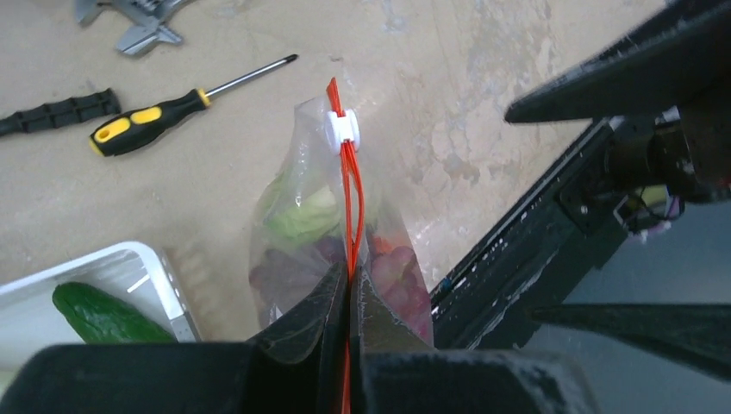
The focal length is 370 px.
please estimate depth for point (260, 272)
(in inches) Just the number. 13.5
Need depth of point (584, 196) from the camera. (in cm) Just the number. 45.6
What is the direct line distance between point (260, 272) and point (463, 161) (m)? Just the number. 0.250
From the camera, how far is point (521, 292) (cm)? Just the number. 43.4
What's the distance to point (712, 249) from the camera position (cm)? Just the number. 51.3
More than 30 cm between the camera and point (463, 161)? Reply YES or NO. YES
